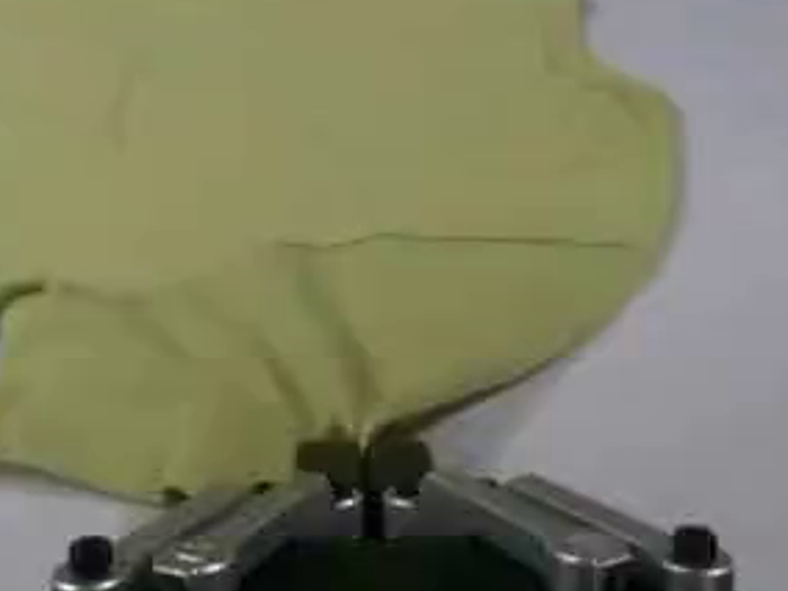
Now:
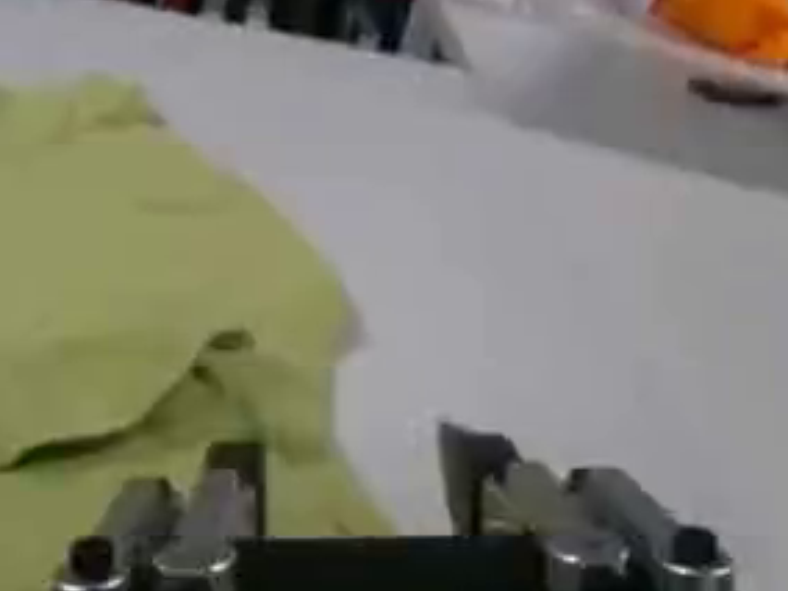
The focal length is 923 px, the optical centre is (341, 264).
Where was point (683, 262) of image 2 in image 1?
out of view
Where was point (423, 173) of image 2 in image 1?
[702, 2]
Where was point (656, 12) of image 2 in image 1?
out of view
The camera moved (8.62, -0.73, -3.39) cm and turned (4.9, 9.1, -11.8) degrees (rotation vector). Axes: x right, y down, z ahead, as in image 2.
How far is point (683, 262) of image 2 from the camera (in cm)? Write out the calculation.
Same point in image 1: out of view, so can't triangulate
Depth by eye ~ 54.3 cm
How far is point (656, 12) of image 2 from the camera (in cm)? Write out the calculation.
Same point in image 1: out of view, so can't triangulate
Depth by eye ~ 116.0 cm
